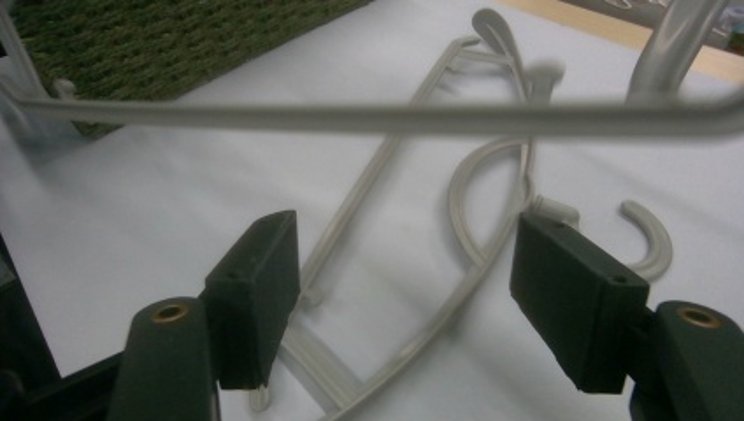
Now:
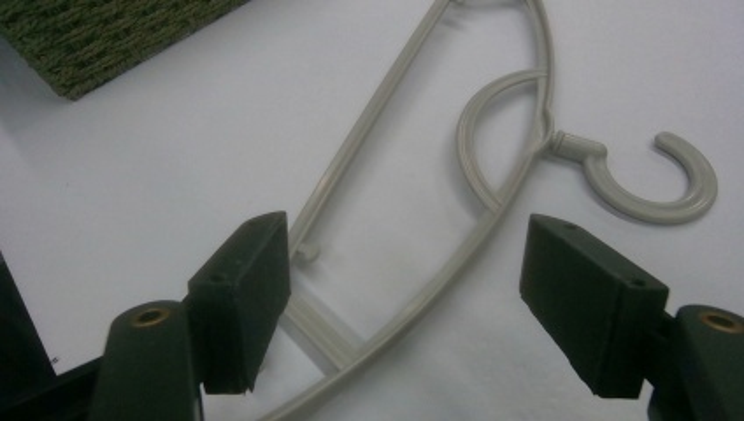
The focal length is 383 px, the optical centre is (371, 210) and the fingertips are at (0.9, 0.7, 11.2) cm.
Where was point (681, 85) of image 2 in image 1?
[644, 158]
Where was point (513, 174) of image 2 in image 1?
[497, 233]
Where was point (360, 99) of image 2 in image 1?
[363, 154]
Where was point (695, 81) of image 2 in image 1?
[656, 155]
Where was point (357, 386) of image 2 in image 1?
out of view
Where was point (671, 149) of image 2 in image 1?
[634, 215]
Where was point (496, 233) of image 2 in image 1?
[482, 285]
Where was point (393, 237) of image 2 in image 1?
[390, 286]
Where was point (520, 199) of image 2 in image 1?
[503, 255]
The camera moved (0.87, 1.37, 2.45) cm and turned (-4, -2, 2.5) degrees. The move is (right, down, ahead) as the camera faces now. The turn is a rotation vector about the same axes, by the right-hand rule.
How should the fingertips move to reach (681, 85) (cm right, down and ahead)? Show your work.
In image 1: (644, 158)
Lens distortion: small
Without the rotation = (644, 158) rotated by (4, 2, -2.5) degrees = (665, 116)
Disparity in y = 116 − 85 = 31 px
Pixels from centre = 116 − 210 = -94 px
Depth = (focal length × move down − pixels from centre × move ahead) ÷ disparity = (383 × 1.37 − (-94) × 2.45) ÷ 31 = (524.71 − (-230.3)) ÷ 31 = 755.01 ÷ 31 = 24.4 cm
Right of the camera ≈ 20.0 cm
Down from the camera ≈ -8.1 cm
Offset = (right, down, depth) − fingertips = (20.0, -8.1, 24.4) − (0.9, 0.7, 11.2) = (19.1, -8.8, 13.2) cm
Between the fingers? no
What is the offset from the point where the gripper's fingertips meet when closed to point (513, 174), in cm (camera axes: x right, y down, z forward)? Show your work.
In image 1: (497, 233)
Lens distortion: small
Without the rotation = (497, 233) rotated by (4, 2, -2.5) degrees = (512, 200)
Disparity in y = 200 − 174 = 26 px
Pixels from centre = 200 − 210 = -10 px
Depth = (focal length × move down − pixels from centre × move ahead) ÷ disparity = (383 × 1.37 − (-10) × 2.45) ÷ 26 = (524.71 − (-24.5)) ÷ 26 = 549.21 ÷ 26 = 21.1 cm
Right of the camera = (x − centre x) × depth ÷ focal length = (513 − 371) × 21.1 ÷ 383 = 7.8 cm
Down from the camera = (y − centre y) × depth ÷ focal length = (174 − 210) × 21.1 ÷ 383 = -2.0 cm
Offset = (right, down, depth) − fingertips = (7.8, -2.0, 21.1) − (0.9, 0.7, 11.2) = (6.9, -2.7, 9.9) cm
Between the fingers? no
